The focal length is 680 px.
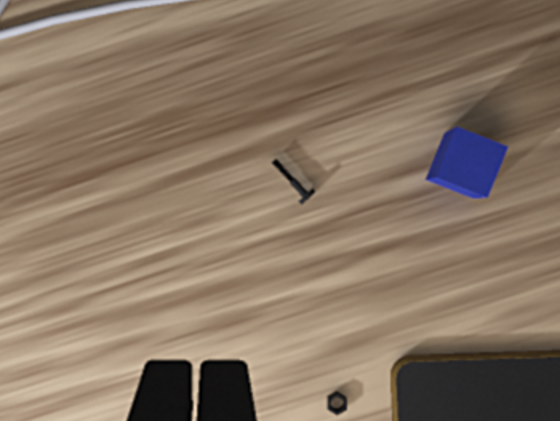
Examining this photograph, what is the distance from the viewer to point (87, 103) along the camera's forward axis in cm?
34.8

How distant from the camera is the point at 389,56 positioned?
0.346 metres

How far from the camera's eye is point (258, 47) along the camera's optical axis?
347 millimetres

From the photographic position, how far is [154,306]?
1.141ft

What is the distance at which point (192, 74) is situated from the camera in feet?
1.140

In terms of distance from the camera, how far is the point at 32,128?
0.349 m

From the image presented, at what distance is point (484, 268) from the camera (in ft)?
1.135

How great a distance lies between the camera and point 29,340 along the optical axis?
13.73 inches

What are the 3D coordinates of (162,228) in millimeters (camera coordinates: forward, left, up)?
(348, 61, -9)

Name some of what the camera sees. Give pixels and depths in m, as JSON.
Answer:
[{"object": "block", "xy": [466, 164], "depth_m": 0.320}, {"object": "nut", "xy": [336, 396], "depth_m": 0.342}, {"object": "bolt", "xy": [295, 183], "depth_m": 0.340}]
